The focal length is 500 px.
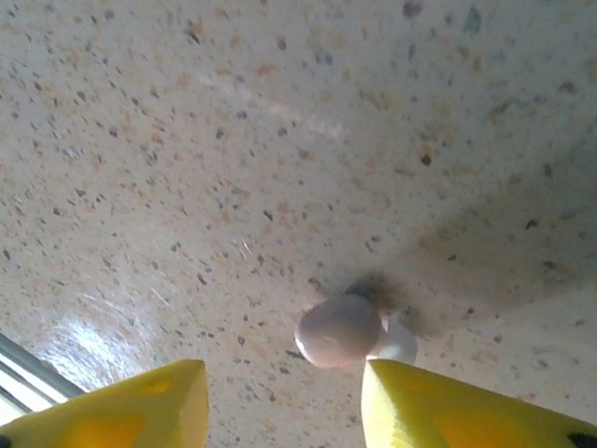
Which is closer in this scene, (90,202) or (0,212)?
(90,202)

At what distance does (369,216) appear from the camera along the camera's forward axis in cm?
10.5

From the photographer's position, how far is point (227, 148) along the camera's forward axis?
11.2cm

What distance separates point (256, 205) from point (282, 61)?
36 mm

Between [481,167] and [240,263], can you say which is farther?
[240,263]

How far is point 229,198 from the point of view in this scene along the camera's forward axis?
4.71 inches

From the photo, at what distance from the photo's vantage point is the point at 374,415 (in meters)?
0.085

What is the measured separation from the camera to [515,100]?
80 mm

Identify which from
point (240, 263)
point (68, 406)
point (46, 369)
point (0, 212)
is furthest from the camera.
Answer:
point (46, 369)

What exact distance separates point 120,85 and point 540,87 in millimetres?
91

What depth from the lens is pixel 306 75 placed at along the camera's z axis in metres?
0.094

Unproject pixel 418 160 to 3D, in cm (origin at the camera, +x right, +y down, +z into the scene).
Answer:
(2.2, -1.2, 9.3)

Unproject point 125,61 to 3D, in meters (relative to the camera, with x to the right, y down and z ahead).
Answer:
(-0.040, -0.038, 0.112)

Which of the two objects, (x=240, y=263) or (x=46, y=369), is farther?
(x=46, y=369)

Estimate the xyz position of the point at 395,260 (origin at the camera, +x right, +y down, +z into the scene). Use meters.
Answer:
(0.021, 0.008, 0.108)

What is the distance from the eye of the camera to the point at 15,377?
0.253 meters

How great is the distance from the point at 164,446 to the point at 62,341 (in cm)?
16.3

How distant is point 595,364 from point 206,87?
9.7 cm

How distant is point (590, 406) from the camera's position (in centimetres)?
10.5

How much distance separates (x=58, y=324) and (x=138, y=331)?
4.9 cm

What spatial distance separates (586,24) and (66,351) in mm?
211

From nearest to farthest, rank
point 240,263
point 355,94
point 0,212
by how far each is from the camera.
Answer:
point 355,94 → point 240,263 → point 0,212

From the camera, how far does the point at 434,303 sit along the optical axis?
109mm
